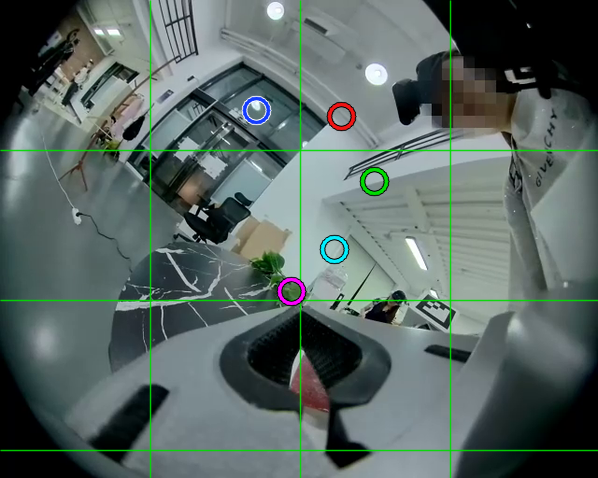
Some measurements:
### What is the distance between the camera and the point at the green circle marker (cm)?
It's 193 cm away.

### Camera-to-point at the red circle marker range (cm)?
About 327 cm from the camera.

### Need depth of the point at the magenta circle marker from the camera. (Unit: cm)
44 cm, roughly.

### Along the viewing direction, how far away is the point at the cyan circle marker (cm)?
The point at the cyan circle marker sits about 371 cm away.

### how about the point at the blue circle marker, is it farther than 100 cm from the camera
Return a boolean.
true

